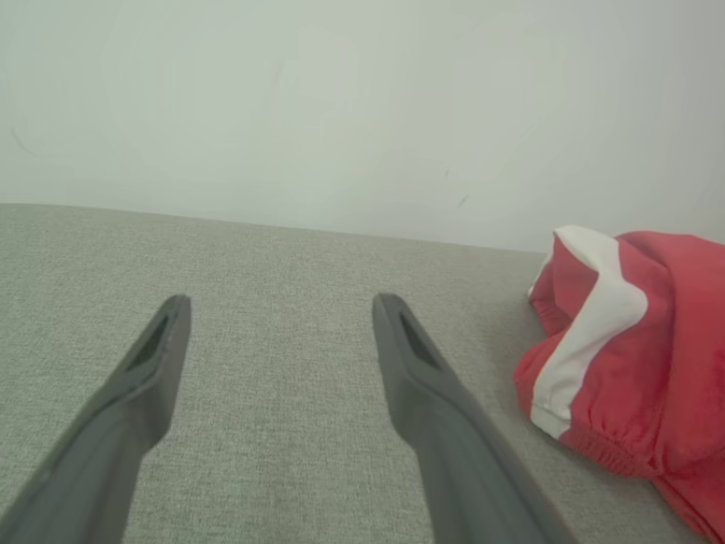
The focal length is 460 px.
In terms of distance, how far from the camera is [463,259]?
0.45 metres

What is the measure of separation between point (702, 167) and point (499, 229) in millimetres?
277

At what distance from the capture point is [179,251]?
0.35 m

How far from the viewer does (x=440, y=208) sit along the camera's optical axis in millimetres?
649

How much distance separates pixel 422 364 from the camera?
3.42 inches

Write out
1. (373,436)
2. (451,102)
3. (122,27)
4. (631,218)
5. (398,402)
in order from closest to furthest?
(398,402), (373,436), (122,27), (451,102), (631,218)

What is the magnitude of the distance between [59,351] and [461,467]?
0.24 metres

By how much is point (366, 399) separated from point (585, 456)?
0.379 ft

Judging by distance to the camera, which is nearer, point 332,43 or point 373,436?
point 373,436

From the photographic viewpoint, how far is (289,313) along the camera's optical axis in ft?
0.99

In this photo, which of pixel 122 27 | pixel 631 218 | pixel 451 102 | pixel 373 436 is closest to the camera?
pixel 373 436

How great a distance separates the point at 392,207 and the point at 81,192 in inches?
16.56

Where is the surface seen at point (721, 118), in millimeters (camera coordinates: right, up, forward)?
(457, 196, 657)

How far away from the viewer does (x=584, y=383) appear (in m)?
0.24

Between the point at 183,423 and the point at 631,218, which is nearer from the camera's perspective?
the point at 183,423

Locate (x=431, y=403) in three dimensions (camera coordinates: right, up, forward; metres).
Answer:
(0.011, -0.023, 0.080)

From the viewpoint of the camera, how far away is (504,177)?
64.4cm

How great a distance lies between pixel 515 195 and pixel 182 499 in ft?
1.94

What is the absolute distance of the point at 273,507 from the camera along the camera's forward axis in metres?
0.18

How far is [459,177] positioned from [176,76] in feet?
1.25

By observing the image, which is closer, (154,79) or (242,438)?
(242,438)

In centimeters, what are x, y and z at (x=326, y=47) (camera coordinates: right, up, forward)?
(-4.3, 26.1, 53.5)

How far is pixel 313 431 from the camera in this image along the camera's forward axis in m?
0.22
